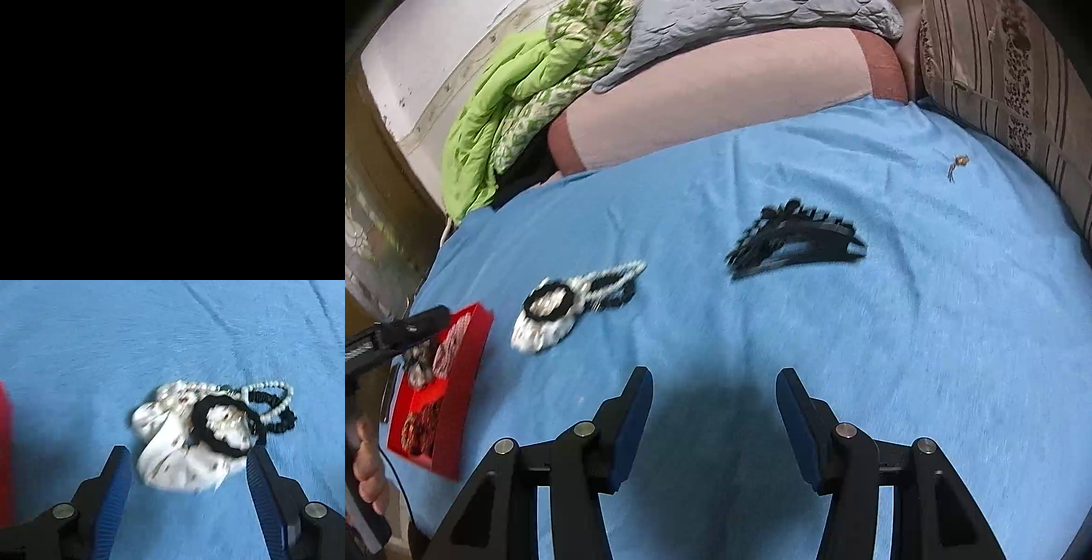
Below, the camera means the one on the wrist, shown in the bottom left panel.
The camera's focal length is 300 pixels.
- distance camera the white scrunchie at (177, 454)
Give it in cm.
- 19.6 cm
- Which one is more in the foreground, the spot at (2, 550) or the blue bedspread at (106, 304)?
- the spot at (2, 550)
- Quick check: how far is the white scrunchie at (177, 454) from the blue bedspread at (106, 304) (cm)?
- 18.3 cm
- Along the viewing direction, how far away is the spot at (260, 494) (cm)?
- 9.6 cm
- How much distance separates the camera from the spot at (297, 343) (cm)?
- 29.8 cm
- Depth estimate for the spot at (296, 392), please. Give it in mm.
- 268 mm
